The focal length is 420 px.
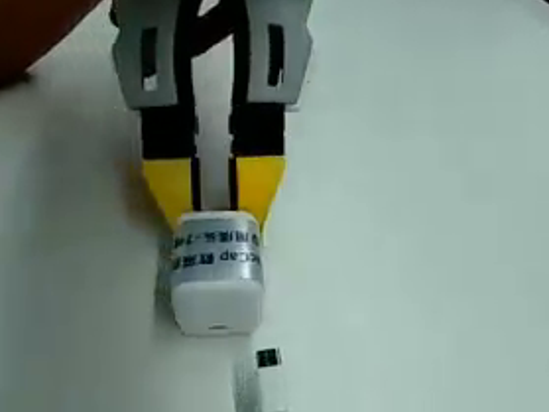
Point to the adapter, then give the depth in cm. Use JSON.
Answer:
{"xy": [213, 273], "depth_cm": 14.3}

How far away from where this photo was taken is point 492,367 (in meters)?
0.162

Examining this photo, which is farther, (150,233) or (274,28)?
(150,233)

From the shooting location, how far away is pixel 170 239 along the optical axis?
7.99 inches

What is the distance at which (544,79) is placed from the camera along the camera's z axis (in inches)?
17.12

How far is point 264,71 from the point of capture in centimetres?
16.2

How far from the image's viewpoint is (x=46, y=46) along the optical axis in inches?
11.30

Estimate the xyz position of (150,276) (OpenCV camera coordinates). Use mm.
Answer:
(-58, 32, 186)

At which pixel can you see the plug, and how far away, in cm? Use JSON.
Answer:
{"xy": [270, 375], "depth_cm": 13.6}

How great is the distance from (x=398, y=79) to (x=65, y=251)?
30.3 centimetres

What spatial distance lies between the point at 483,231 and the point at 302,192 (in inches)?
4.31

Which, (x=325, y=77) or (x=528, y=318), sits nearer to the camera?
(x=528, y=318)

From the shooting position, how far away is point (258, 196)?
0.174 metres

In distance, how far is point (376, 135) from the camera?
283mm

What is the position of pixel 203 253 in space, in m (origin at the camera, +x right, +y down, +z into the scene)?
(-0.026, 0.017, 0.148)

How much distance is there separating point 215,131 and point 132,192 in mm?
75

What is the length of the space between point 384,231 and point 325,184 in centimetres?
4.5

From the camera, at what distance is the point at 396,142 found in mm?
279
